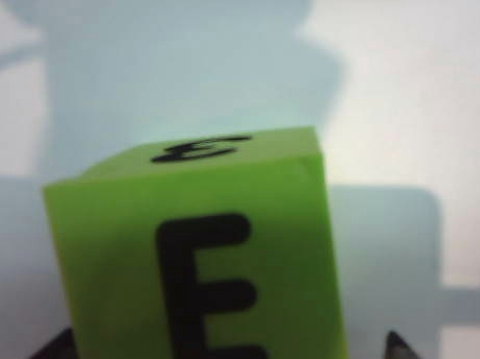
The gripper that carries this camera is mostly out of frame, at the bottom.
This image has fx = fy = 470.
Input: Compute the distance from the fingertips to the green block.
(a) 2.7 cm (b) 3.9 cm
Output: a
